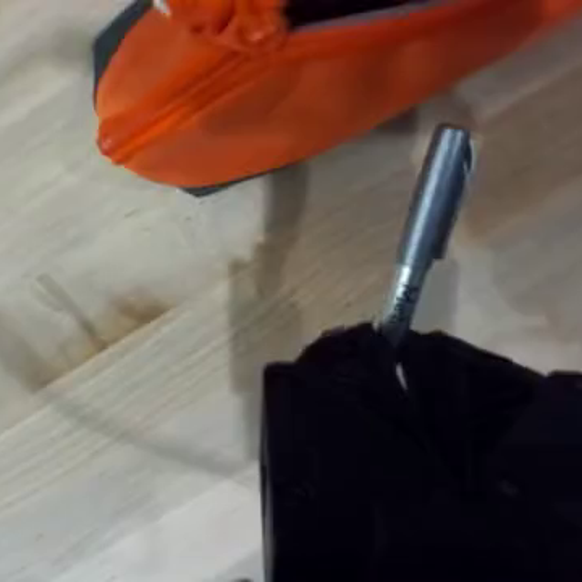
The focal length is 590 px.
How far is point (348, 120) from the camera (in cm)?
20.5
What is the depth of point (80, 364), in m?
0.28
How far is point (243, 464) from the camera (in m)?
0.30
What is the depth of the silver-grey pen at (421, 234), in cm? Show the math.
Actual span ≈ 1.5 cm
Endpoints: (404, 229), (447, 243)
Span in pixels = √((447 - 404)² + (243 - 229)²) = 45 px
Distance from the camera = focal length · actual span / span in pixels = 590 · 1.5 / 45 = 19.7 cm
